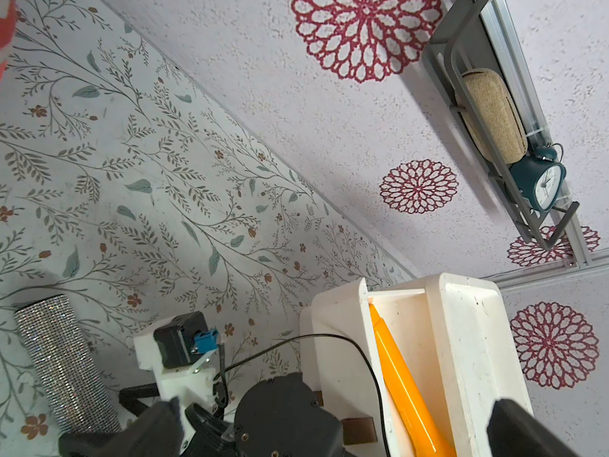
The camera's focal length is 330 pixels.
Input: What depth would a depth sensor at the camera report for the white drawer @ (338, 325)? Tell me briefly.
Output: It's roughly 0.363 meters from the lens.
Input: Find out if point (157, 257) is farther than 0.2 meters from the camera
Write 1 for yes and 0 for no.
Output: 1
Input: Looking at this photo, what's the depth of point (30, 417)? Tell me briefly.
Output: Maybe 0.311 meters.
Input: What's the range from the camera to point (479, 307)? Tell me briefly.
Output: It's about 0.501 meters away.
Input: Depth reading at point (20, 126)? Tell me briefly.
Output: Roughly 0.369 meters from the viewpoint.
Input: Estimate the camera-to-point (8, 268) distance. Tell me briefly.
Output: Around 0.331 meters.
